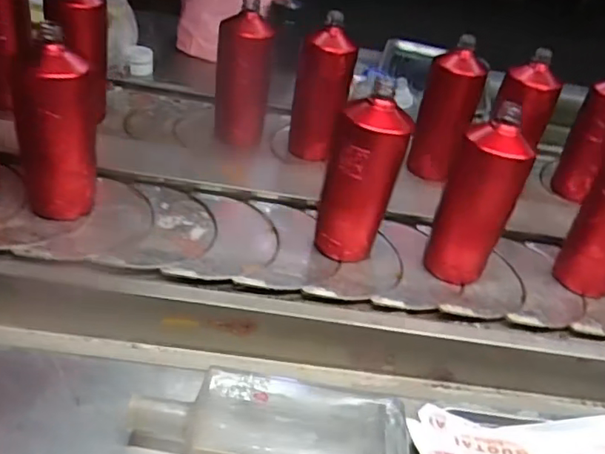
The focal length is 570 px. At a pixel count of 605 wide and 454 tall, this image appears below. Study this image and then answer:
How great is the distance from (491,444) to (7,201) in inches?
24.30

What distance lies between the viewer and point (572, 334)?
66.2 cm

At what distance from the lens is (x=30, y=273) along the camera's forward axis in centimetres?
57.9

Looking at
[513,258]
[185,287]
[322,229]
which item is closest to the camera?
[185,287]

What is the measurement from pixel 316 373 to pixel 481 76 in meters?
0.52

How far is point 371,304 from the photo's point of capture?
2.091ft

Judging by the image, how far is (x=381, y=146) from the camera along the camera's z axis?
626 millimetres

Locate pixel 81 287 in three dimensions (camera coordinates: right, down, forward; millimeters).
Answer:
(-222, 61, 573)

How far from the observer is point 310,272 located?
0.67 meters

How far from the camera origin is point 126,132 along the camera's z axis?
0.93 meters

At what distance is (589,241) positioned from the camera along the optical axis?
27.66 inches

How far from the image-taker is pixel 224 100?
88.8 cm

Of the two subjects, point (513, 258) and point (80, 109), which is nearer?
point (80, 109)

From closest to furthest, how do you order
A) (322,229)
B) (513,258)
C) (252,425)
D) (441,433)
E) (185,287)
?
1. (252,425)
2. (441,433)
3. (185,287)
4. (322,229)
5. (513,258)

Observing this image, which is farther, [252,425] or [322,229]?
[322,229]

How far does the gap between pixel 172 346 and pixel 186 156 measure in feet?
1.11

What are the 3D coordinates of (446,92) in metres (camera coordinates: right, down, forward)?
(0.218, -0.204, 0.859)

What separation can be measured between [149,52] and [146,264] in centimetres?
69.7

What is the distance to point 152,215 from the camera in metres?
0.73

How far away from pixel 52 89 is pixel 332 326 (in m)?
0.39

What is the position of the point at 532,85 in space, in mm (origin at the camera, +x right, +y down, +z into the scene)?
(340, -209, 840)

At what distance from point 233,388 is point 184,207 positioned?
328mm
